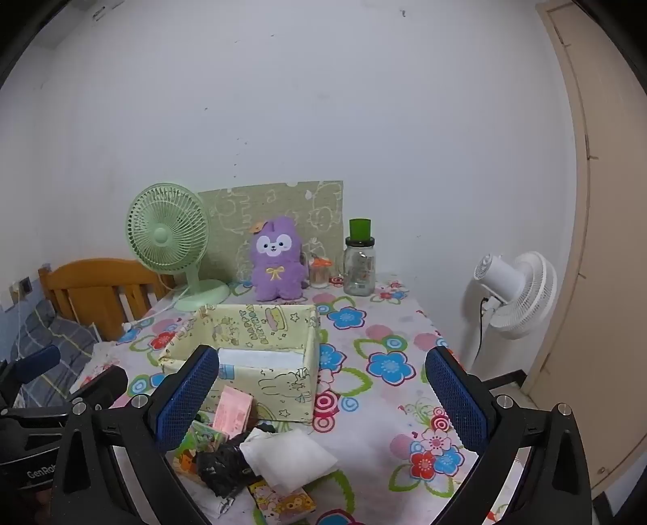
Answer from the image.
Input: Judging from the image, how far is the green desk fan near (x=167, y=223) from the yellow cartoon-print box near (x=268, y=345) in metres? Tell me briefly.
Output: The distance is about 0.339 m.
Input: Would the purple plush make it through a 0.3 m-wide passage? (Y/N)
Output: Y
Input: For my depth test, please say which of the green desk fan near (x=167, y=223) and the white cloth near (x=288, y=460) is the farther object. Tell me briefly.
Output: My answer is the green desk fan.
